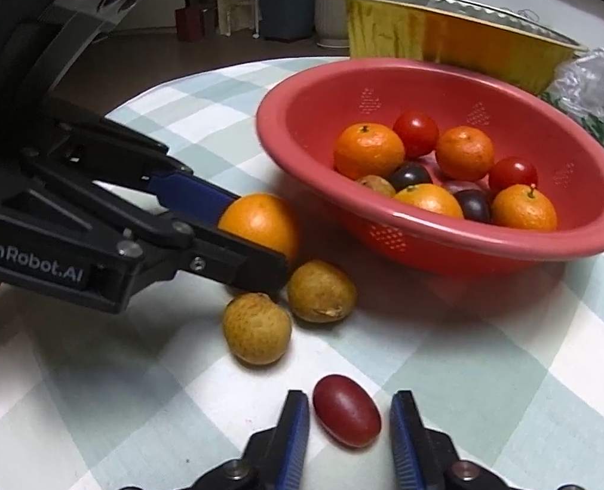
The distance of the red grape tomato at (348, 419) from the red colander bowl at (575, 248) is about 97 mm.
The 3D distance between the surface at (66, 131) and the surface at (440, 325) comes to 183 mm.
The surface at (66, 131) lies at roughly 128 mm from the camera.
